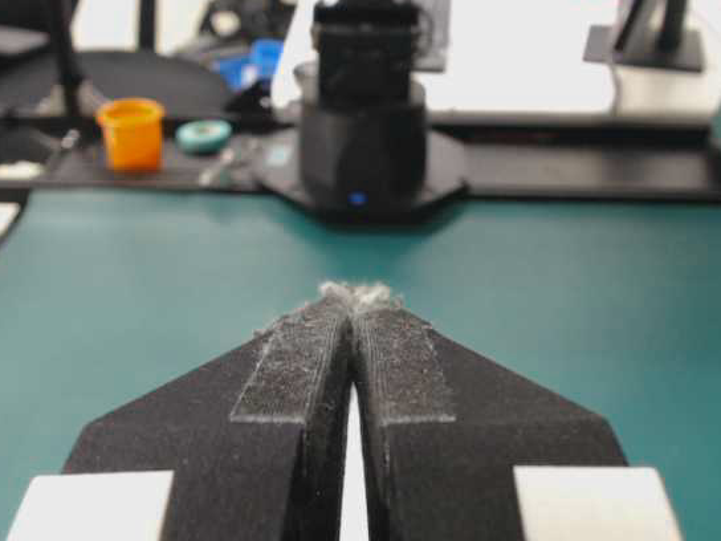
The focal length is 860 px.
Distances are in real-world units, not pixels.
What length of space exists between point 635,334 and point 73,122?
67.3cm

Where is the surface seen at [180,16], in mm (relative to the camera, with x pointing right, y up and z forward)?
(-439, 620, 2110)

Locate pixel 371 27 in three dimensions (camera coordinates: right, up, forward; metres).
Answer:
(0.009, 0.198, 0.703)

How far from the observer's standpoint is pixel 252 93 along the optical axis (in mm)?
1055

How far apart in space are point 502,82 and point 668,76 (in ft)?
0.732

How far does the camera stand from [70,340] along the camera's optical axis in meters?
0.651

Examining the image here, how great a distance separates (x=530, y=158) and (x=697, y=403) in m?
0.409

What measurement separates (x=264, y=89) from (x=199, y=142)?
0.166 metres

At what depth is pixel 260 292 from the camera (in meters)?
0.705

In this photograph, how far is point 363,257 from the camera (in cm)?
74.9

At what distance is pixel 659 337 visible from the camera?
0.644 m

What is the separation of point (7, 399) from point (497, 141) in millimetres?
596

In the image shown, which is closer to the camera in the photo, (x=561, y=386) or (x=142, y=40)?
(x=561, y=386)

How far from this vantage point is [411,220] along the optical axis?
812 millimetres

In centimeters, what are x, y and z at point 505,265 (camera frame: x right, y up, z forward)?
(12.4, 0.4, 73.6)

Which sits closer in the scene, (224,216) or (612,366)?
(612,366)

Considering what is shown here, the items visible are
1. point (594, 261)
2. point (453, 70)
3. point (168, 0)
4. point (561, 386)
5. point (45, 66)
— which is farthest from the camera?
point (168, 0)

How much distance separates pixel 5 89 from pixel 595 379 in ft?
3.386

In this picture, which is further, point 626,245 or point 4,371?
point 626,245

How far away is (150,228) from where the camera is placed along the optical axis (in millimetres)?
801

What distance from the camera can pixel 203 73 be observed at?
1394 mm

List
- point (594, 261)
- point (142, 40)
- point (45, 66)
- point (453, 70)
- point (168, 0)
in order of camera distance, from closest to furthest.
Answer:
point (594, 261) → point (453, 70) → point (45, 66) → point (142, 40) → point (168, 0)

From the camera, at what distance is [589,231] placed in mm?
787
